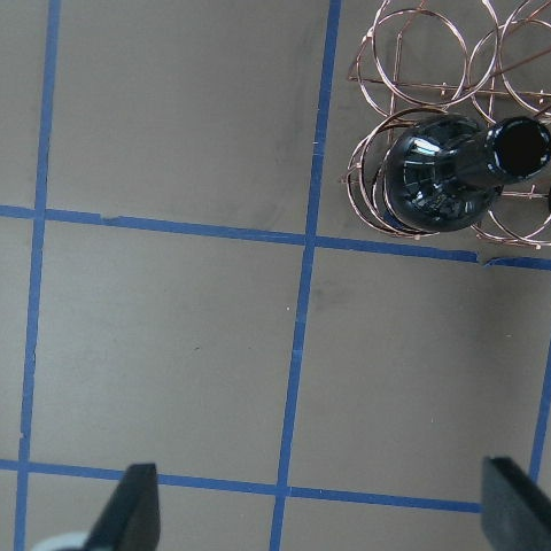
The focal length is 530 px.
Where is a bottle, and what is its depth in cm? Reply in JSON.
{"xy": [449, 165], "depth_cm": 27.9}
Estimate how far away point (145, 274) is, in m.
0.48
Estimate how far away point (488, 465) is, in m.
0.14
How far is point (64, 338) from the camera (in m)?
0.49
